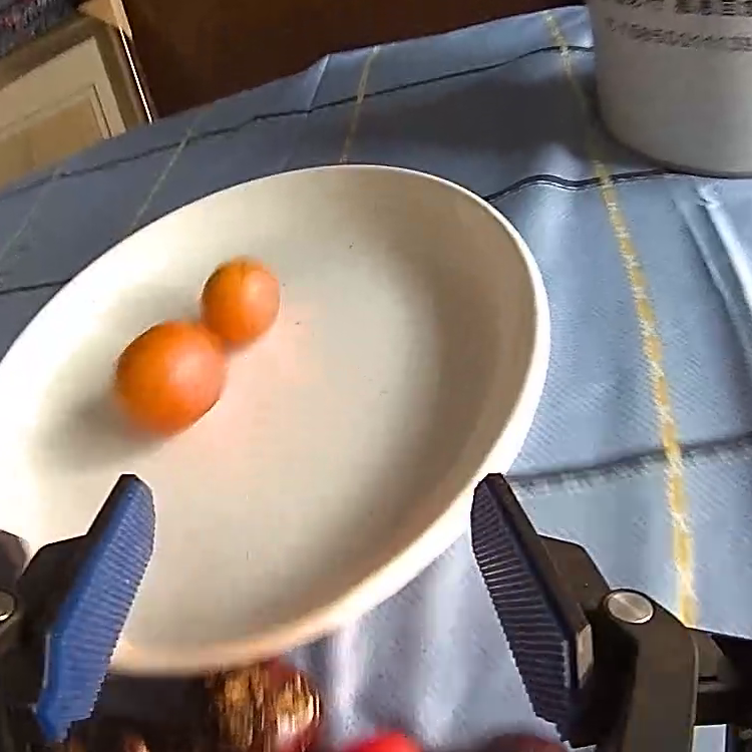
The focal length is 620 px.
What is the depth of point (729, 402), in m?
0.182
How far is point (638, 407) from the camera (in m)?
0.197
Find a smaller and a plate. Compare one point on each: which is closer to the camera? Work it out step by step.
Smaller: at (241, 300), depth ≈ 26.4 cm
Plate: at (411, 447), depth ≈ 21.3 cm
Comparison: 21.3 < 26.4
Answer: plate
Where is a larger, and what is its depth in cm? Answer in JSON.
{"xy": [170, 374], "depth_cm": 23.5}
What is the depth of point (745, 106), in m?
0.231
